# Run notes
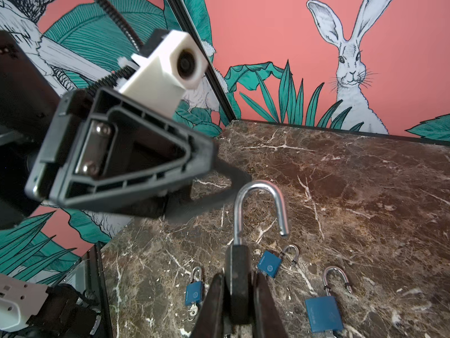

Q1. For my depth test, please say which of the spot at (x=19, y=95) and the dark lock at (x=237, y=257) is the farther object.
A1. spot at (x=19, y=95)

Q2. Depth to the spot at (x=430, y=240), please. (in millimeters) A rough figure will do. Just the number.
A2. 265

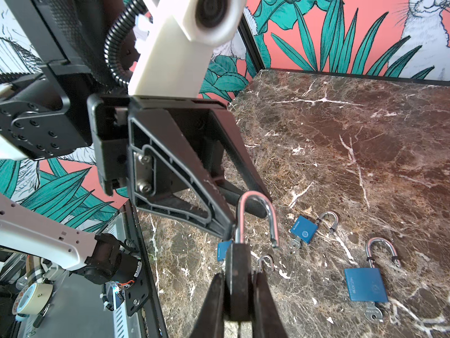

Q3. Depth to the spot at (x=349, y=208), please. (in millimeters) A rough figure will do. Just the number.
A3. 320

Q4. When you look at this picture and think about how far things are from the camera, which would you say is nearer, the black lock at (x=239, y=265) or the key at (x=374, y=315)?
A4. black lock

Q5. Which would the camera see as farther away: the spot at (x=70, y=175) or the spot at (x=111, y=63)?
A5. spot at (x=70, y=175)

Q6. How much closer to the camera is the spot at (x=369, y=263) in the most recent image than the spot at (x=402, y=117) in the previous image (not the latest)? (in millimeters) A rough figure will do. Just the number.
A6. 149

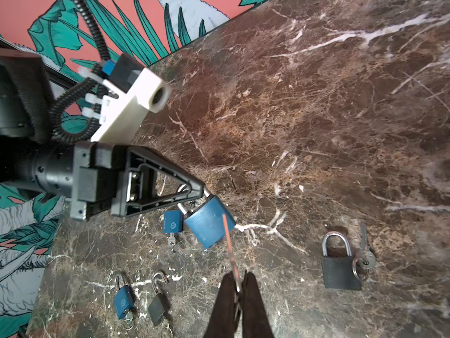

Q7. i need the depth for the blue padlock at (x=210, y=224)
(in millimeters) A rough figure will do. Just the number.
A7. 197

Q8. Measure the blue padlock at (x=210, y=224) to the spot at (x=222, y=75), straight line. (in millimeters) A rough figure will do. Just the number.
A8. 274

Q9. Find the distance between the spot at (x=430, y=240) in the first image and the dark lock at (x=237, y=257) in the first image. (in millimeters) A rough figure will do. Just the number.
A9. 362

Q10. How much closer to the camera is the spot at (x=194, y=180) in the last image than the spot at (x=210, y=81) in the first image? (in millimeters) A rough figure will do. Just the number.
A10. 626

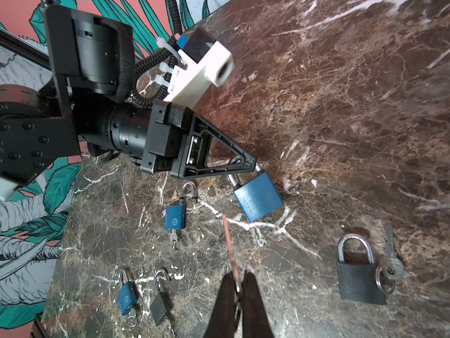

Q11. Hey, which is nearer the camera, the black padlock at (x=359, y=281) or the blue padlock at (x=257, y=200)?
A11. black padlock

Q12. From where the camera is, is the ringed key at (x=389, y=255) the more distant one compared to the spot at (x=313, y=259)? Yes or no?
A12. No.

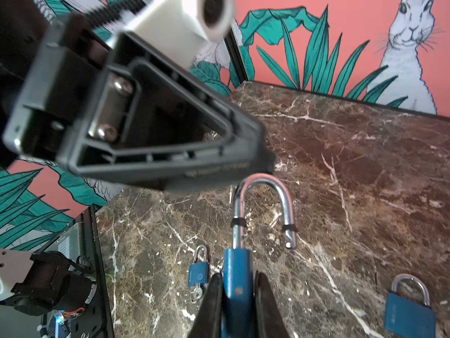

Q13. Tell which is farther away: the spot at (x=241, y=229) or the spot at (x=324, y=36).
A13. spot at (x=324, y=36)

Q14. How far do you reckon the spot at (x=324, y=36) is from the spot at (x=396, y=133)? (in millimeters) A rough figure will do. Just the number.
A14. 276

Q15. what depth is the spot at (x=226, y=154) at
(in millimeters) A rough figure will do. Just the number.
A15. 79

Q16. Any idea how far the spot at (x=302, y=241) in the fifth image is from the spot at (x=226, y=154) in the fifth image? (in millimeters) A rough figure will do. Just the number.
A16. 301

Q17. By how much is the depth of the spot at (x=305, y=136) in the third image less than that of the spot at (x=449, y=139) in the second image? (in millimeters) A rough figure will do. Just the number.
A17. 54

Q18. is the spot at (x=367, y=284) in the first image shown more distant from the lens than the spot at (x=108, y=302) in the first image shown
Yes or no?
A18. No.

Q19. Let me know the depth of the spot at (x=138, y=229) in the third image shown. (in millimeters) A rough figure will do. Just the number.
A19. 387

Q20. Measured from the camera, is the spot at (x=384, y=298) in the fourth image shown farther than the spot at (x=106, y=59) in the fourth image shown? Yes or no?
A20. No.

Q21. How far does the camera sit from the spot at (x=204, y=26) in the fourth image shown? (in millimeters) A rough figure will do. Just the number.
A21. 398

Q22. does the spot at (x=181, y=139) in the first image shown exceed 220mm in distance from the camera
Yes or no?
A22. No.

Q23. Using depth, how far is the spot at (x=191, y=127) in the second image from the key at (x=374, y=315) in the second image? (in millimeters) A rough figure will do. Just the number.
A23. 320

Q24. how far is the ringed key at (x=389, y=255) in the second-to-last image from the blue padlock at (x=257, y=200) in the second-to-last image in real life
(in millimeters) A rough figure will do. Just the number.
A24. 124

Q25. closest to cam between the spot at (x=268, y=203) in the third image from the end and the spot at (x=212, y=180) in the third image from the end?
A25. spot at (x=268, y=203) in the third image from the end

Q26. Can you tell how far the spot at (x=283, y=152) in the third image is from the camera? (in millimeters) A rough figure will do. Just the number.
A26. 253

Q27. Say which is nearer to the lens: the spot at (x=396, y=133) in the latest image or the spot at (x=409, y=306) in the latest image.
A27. spot at (x=409, y=306) in the latest image

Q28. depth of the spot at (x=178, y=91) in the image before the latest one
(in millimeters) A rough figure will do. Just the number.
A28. 201

